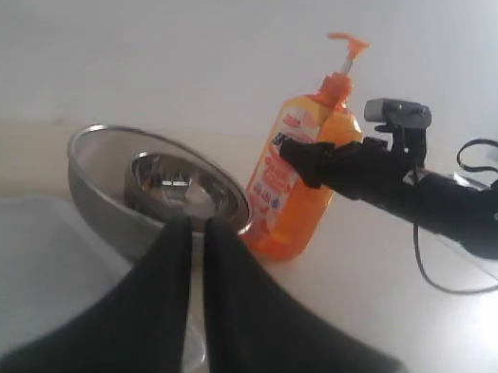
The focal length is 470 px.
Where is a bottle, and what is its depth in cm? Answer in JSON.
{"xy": [288, 208], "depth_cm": 56.6}
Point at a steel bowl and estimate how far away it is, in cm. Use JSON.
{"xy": [105, 153], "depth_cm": 55.1}
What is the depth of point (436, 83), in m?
1.380
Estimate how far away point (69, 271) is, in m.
0.432
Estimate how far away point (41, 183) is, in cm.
56.1
